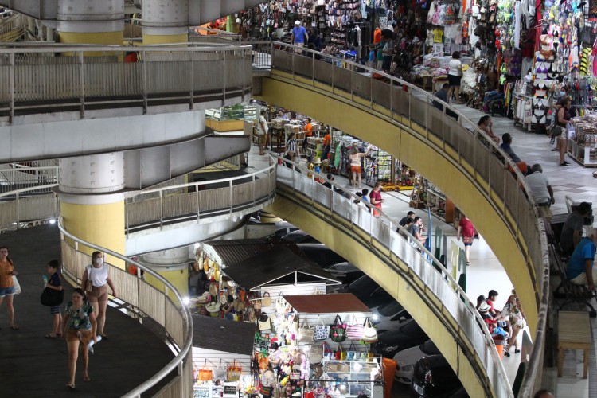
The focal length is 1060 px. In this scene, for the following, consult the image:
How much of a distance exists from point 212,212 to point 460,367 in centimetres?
969

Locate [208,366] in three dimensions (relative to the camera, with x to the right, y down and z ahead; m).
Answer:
(-1.87, 3.50, 22.16)

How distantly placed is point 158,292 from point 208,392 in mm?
7973

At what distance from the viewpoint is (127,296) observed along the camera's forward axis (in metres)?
15.3

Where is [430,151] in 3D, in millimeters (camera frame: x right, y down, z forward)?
(2893, -1040, 23281)

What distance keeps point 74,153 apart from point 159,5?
10353 mm

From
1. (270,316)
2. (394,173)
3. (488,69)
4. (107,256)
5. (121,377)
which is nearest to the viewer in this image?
(121,377)

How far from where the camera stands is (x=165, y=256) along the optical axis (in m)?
30.4

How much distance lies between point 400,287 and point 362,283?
6.16 metres

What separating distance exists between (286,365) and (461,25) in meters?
14.3

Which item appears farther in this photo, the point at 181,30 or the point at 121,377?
the point at 181,30

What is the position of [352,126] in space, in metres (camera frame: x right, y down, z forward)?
(1.42, -1.91, 28.06)

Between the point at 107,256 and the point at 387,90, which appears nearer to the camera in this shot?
the point at 107,256

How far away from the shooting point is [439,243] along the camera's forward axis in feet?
81.1

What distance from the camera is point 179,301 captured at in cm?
1361

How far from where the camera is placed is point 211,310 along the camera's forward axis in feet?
90.2

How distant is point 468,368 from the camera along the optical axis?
18656 mm

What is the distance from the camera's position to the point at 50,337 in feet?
48.2

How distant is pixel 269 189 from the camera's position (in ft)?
96.9

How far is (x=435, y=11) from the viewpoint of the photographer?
33875 mm

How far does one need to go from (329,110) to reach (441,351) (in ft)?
32.8

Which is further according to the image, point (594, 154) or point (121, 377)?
point (594, 154)

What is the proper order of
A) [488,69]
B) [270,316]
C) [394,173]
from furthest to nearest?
[394,173] > [488,69] > [270,316]
